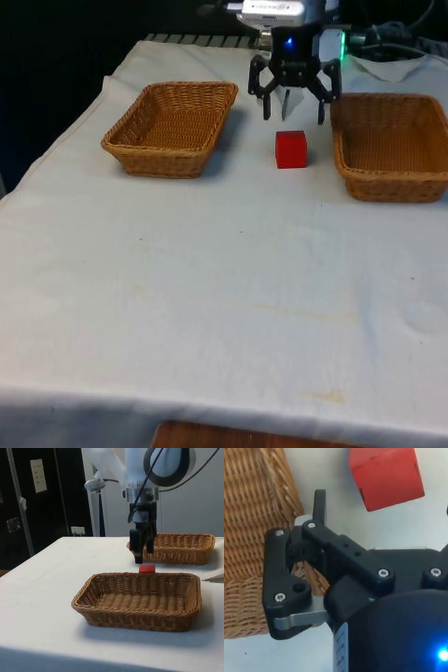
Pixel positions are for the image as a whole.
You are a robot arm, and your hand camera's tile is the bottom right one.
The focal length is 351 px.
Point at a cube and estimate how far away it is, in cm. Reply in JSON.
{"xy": [386, 463], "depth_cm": 25.8}
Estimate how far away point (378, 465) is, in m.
0.26
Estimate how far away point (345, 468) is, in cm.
31.4
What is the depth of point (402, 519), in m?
0.35
